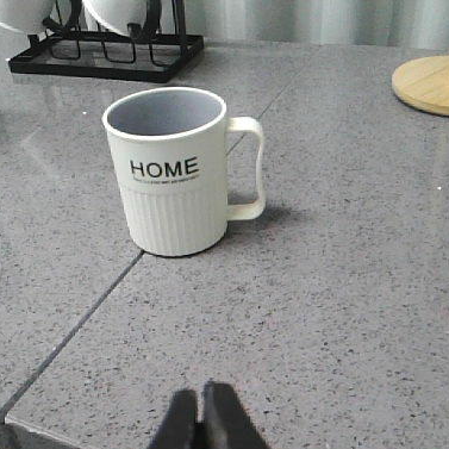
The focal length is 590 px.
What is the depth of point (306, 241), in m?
0.428
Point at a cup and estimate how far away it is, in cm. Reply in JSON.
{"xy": [166, 209], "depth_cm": 39.6}
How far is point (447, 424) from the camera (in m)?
0.299
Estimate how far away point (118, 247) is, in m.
0.441
